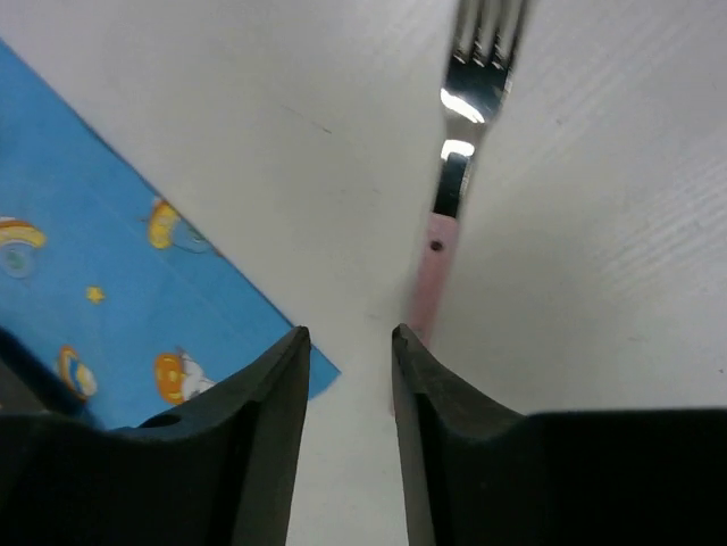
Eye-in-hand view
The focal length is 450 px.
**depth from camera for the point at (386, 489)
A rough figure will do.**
The point at (386, 489) has a depth from the camera of 28cm.

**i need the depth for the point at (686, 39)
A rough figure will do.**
The camera is separated from the point at (686, 39) by 15cm.

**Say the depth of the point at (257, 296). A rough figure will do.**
In camera coordinates, the point at (257, 296) has a depth of 24cm.

